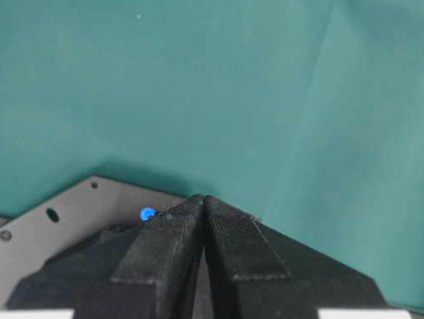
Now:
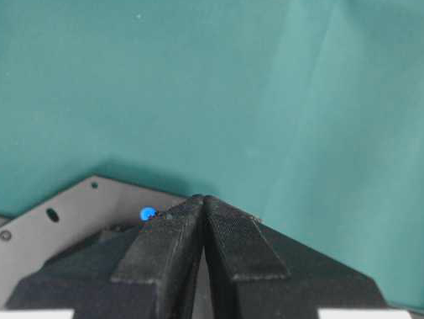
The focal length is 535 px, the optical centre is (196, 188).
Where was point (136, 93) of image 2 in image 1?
[136, 94]
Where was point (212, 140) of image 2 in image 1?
[212, 140]
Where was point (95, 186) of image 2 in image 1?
[95, 186]
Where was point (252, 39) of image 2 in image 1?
[252, 40]
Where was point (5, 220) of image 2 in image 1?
[5, 221]
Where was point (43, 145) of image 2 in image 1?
[43, 145]
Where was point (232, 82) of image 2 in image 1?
[233, 83]
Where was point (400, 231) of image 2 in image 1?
[400, 232]
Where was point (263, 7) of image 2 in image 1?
[263, 8]
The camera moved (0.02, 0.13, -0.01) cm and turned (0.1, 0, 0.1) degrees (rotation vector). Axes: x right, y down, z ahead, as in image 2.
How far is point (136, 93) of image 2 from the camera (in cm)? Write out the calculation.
In image 1: (136, 94)
Lens distortion: small
Without the rotation = (136, 94) rotated by (-0.1, 0, -0.1) degrees = (136, 95)
Parallax in y = 95 - 93 = 2 px, too small to triangulate
Depth by eye ~ 39.7 cm
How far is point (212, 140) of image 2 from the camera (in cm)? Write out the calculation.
In image 1: (212, 140)
Lens distortion: small
Without the rotation = (212, 140) rotated by (-0.1, 0, -0.1) degrees = (212, 141)
Parallax in y = 141 - 140 = 1 px, too small to triangulate
Depth by eye ~ 41.1 cm
